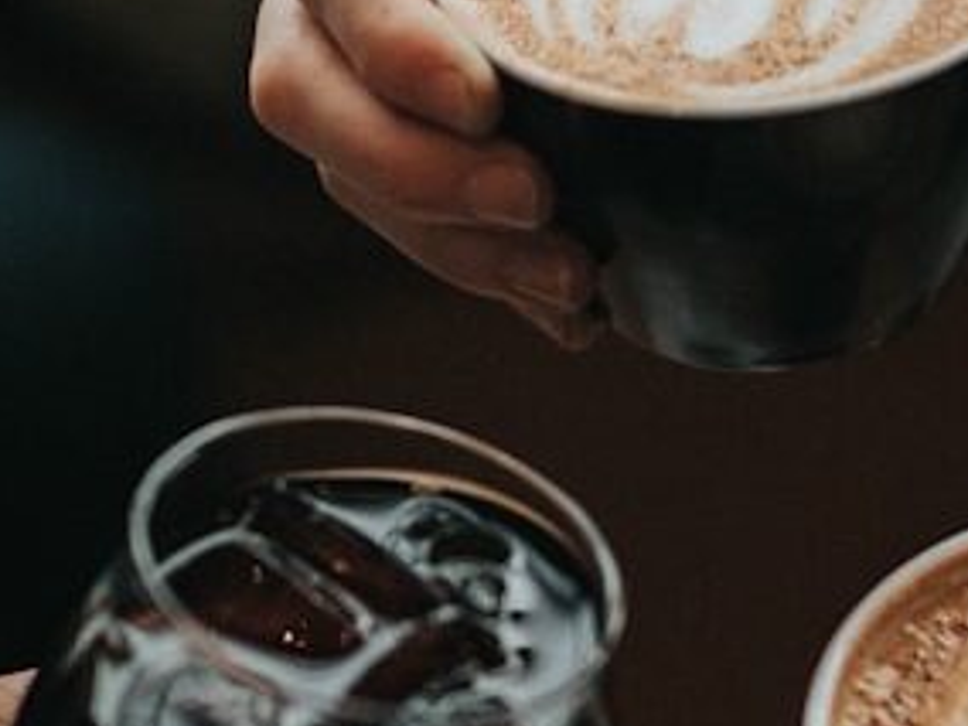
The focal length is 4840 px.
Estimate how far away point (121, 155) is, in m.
1.22
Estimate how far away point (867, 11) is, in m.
0.65
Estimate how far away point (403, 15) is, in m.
0.65
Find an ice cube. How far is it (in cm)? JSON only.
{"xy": [267, 601], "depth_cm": 63.7}
